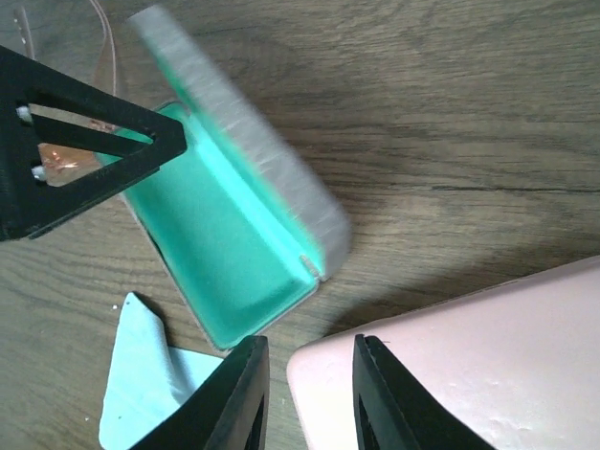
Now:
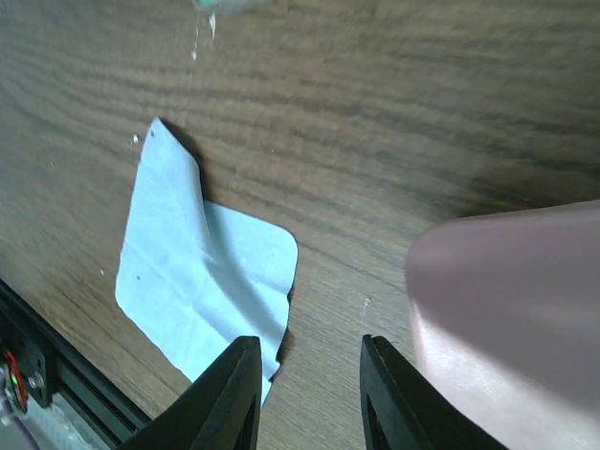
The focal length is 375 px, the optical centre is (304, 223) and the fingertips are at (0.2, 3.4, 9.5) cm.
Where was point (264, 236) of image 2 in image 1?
[212, 366]
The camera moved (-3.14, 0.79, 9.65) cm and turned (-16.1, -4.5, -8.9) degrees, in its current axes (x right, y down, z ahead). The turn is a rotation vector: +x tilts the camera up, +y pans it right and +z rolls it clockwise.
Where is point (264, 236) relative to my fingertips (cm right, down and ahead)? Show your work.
Same point in image 1: (212, 366)
Lens distortion: small
Without the rotation = (212, 366) rotated by (16.1, 4.5, 8.9) degrees = (236, 241)
Shift in x = 236 - 264 = -28 px
Pixels from centre = 236 - 304 = -68 px
Depth = (focal length * move right - pixels from centre * move ahead) / shift = (375 * (-3.14) - (-68) * 9.65) / (-28) = (-1177.5 - (-656.2)) / (-28) = -521.3 / (-28) = 18.6 cm
Right of the camera = (x - centre x) * depth / focal length = (264 - 304) * 18.6 / 375 = -2.0 cm
Down from the camera = (y - centre y) * depth / focal length = (236 - 223) * 18.6 / 375 = 0.6 cm
From the fingertips = (right, down, depth) - fingertips = (-2.0, 0.6, 18.6) - (0.2, 3.4, 9.5) = (-2.2, -2.8, 9.1) cm
Would closing now pinch that exact spot? no
